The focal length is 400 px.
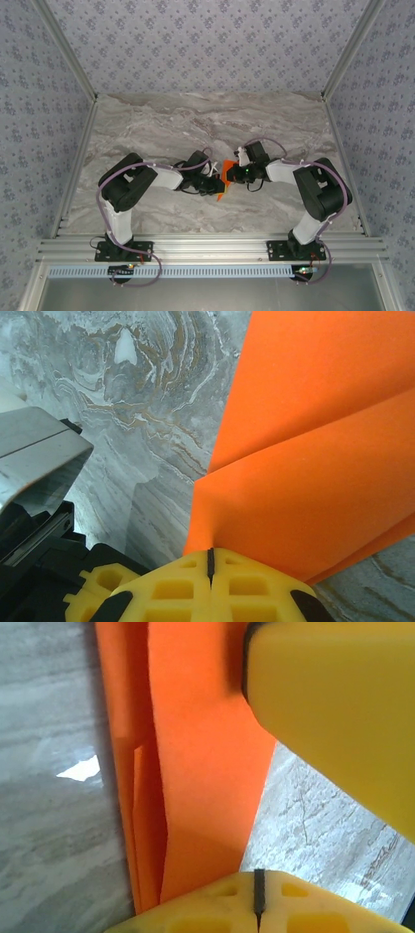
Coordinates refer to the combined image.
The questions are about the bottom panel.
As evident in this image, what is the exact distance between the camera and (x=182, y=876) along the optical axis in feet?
0.253

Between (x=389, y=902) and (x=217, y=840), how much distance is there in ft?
0.631

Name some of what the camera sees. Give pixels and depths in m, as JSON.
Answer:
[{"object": "orange paper", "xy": [197, 654], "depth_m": 0.060}]

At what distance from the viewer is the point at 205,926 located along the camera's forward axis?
72mm

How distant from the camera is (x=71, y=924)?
65 mm

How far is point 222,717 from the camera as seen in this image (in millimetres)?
68

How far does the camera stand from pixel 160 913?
0.073 meters

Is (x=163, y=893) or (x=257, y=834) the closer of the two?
(x=163, y=893)

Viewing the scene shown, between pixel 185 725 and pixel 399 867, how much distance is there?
0.208 m

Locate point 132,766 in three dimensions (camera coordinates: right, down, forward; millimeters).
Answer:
(-11, -2, 62)

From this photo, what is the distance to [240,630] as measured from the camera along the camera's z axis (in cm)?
6.4

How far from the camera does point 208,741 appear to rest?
0.068 meters

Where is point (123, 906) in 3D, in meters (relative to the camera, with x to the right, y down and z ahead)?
(-0.014, 0.022, 0.072)

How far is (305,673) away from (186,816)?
1.34 inches

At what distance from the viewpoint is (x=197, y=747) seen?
0.220 ft

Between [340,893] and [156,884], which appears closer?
[156,884]

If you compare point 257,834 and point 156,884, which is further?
point 257,834

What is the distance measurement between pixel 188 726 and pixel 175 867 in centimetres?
2.7
